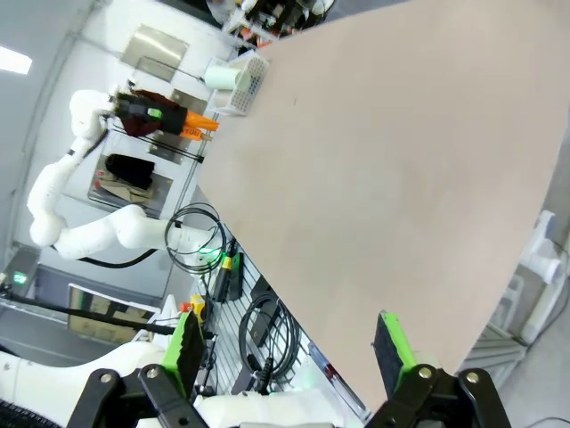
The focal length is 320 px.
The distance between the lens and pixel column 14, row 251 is 132 inches.
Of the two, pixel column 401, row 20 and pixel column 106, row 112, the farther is pixel column 106, row 112.
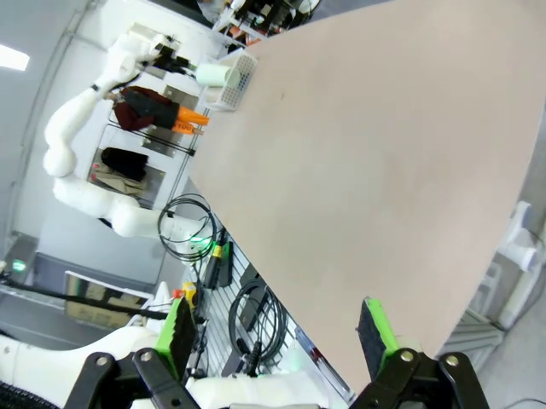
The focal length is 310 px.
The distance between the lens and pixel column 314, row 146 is 22 inches.
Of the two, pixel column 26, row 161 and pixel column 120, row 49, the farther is pixel column 26, row 161.
